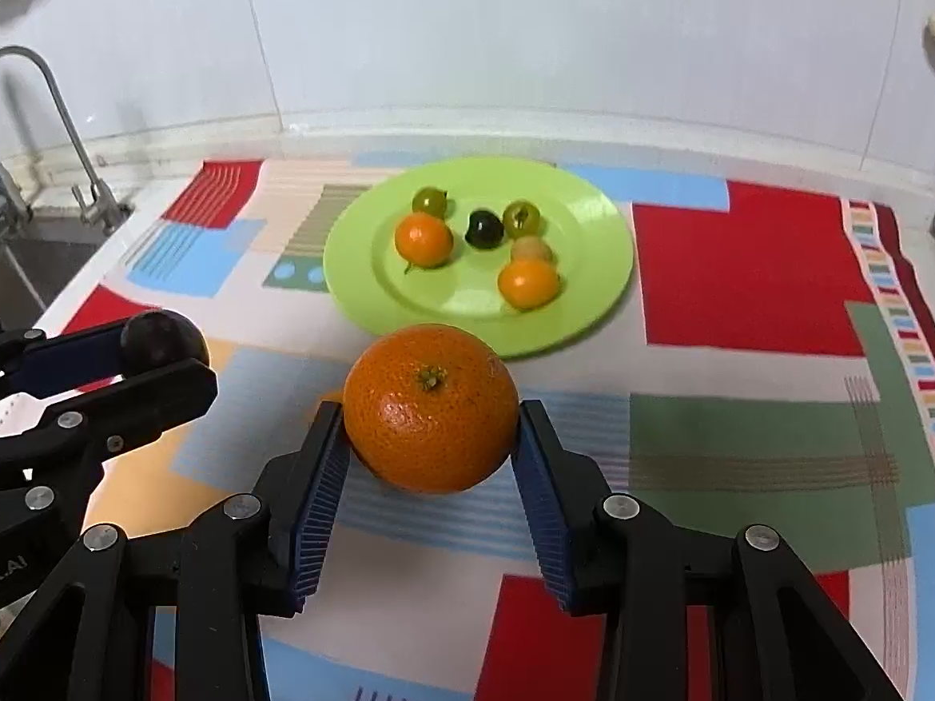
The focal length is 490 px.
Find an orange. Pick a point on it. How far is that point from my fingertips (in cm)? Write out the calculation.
Where the fingertips would meet: pixel (433, 417), depth ~ 12.9 cm
Orange: pixel (429, 396), depth ~ 9.7 cm
Forward = object depth - fingertip depth = 9.7 - 12.9 = -3.2 cm
Right of the fingertips ~ -0.1 cm
Down from the fingertips ~ -1.3 cm
Distance = sqrt(forward**2 + right**2 + down**2) = sqrt((-3.2)**2 + (-0.1)**2 + (-1.3)**2) = 3.5 cm
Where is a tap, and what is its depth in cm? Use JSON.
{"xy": [101, 209], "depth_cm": 47.1}
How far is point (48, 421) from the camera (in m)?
0.09
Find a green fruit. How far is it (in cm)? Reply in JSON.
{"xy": [424, 198], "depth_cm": 37.5}
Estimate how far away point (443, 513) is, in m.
0.22
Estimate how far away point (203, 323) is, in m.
0.34
